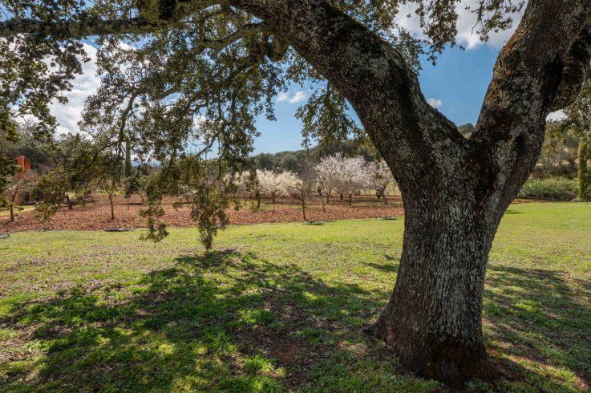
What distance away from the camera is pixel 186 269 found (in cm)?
854

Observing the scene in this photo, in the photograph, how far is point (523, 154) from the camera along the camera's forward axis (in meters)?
3.30

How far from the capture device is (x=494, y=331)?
5.09 meters

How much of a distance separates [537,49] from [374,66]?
1841mm

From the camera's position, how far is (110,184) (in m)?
7.77

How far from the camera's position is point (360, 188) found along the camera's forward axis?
3879 cm

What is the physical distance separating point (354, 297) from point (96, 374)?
472 centimetres

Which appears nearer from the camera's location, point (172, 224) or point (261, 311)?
point (261, 311)

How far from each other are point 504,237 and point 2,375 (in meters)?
18.8

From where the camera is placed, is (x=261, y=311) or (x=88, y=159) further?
(x=88, y=159)

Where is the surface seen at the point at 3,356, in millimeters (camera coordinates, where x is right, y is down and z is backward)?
(-4044, 2194, -4054)

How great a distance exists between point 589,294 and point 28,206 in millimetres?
41633

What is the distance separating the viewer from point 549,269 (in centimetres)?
972

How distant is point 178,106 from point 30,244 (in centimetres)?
1048

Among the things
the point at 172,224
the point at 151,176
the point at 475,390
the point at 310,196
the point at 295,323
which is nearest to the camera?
the point at 475,390

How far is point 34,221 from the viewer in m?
19.9

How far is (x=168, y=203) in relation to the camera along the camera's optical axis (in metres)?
32.7

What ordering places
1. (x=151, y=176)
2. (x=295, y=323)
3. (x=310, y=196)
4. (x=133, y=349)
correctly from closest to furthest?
1. (x=133, y=349)
2. (x=295, y=323)
3. (x=151, y=176)
4. (x=310, y=196)

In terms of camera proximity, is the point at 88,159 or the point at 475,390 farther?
the point at 88,159

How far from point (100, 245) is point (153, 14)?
12.0 metres

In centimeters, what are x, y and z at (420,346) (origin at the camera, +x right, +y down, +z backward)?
(151, 182, -365)

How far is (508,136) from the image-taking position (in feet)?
10.6

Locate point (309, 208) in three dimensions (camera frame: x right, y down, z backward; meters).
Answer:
(1.41, 1.15, -31.87)
